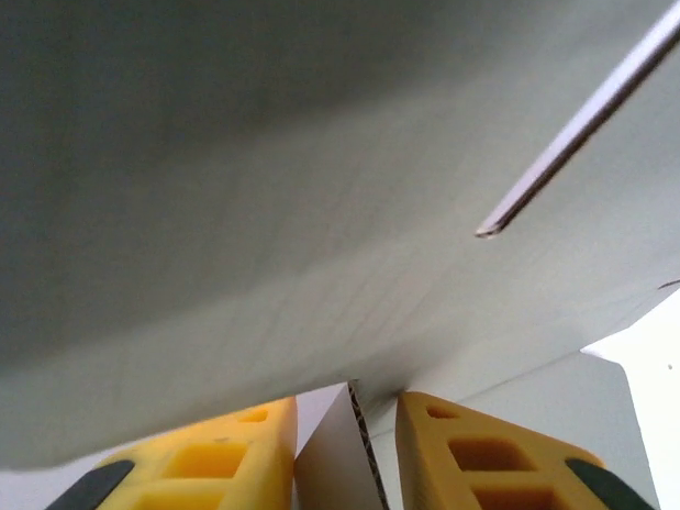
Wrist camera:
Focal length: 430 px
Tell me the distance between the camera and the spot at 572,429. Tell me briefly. The camera is 181 millimetres from the spot at 572,429.
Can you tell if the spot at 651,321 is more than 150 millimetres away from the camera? Yes.
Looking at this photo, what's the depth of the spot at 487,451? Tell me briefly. The spot at 487,451 sits about 71 millimetres away.
